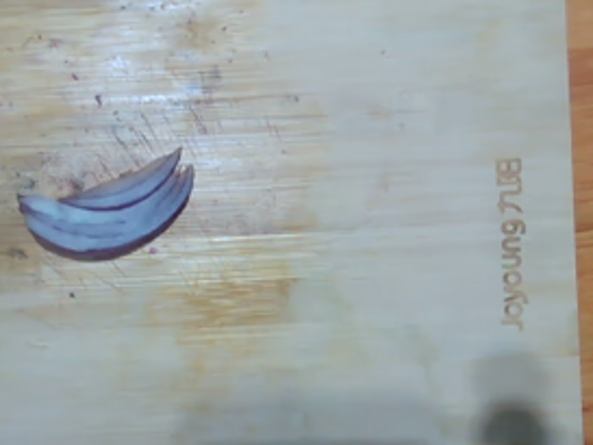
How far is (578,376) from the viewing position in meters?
0.42

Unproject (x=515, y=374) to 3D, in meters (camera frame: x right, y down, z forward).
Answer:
(0.091, 0.064, 0.419)

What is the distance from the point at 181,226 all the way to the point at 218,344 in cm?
5.1

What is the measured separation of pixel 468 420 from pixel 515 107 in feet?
0.43

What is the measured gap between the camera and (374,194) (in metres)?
0.41

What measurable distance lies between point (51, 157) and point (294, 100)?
10.3cm

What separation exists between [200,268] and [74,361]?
0.214ft

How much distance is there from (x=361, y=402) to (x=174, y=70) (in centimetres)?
15.8

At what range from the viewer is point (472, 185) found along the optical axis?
41.9cm

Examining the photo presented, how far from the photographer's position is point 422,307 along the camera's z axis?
0.41m

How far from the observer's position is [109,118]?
0.40 meters

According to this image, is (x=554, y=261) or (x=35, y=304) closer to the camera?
(x=35, y=304)

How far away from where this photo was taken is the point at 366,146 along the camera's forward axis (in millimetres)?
414

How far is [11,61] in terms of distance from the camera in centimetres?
40.1

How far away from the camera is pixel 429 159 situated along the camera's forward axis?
41.7cm

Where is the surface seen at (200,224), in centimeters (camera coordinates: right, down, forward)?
(-3.9, 0.1, 40.5)

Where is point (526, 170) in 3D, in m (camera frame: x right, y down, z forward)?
(0.094, -0.021, 0.423)

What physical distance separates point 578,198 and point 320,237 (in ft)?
0.37

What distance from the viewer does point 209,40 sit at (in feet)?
1.34
